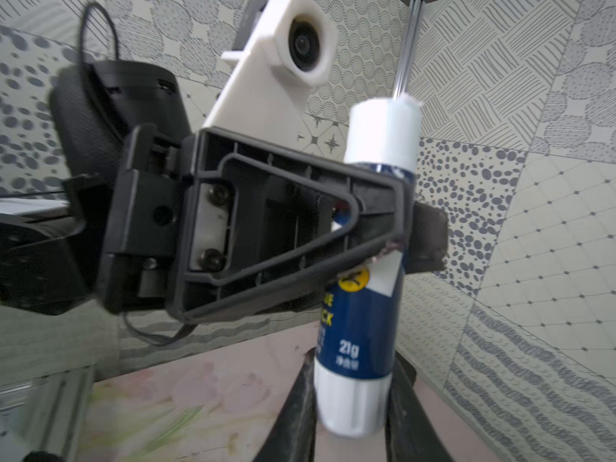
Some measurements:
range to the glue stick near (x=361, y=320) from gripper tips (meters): 0.04
